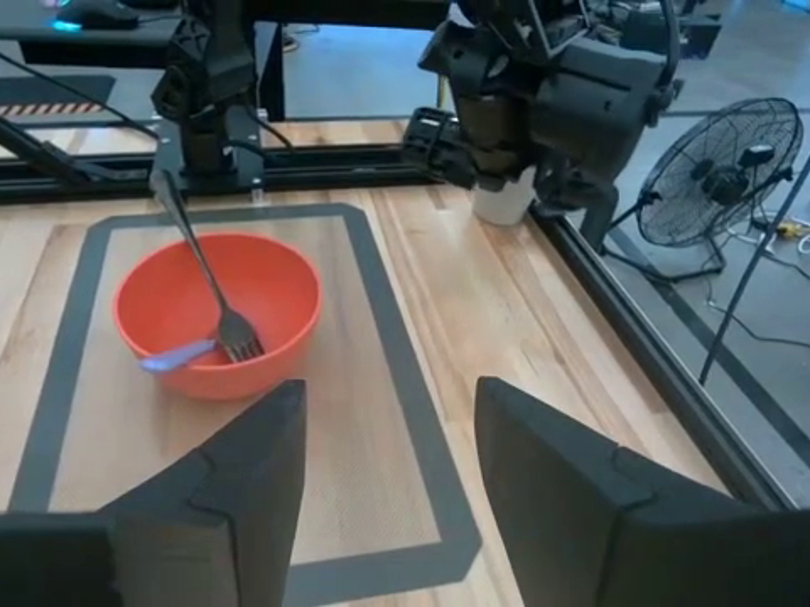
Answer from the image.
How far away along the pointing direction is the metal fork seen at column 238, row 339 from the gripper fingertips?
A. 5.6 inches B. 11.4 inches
B.

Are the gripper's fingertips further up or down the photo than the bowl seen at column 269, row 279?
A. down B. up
A.

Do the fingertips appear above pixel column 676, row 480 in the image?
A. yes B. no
A.

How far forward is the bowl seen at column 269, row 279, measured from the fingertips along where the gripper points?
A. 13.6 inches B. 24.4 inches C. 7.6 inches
A.

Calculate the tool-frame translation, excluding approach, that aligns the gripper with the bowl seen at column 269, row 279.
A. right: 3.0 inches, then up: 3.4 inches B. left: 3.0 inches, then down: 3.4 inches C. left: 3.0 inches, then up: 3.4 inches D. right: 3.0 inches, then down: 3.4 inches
B.

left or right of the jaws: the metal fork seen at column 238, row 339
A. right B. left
B.

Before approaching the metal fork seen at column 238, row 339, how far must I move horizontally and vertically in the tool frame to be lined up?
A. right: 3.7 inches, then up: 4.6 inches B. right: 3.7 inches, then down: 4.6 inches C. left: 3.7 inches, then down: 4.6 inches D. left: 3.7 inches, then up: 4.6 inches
C.

